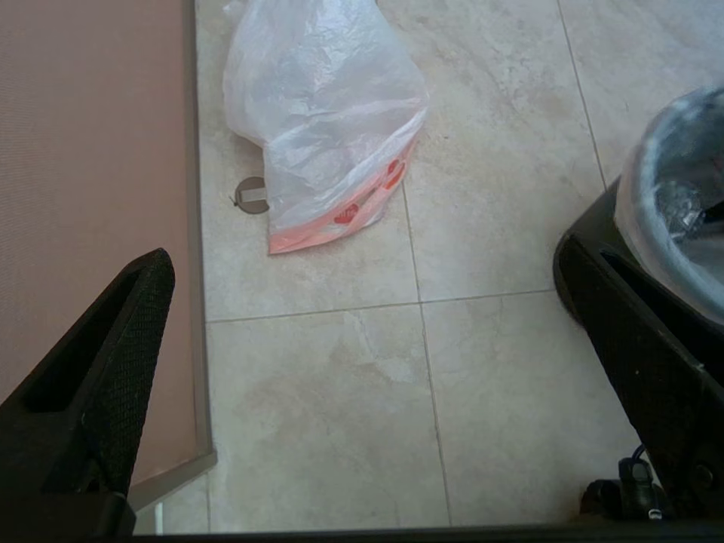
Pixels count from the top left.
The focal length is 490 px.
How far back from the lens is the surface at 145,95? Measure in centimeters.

55.4 centimeters

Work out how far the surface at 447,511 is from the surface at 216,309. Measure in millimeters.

397 millimeters

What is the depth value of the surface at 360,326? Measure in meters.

0.675 meters

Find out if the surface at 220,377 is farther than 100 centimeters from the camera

no

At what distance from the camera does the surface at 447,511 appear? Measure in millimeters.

624 millimeters

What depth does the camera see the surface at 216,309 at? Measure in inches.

25.7 inches

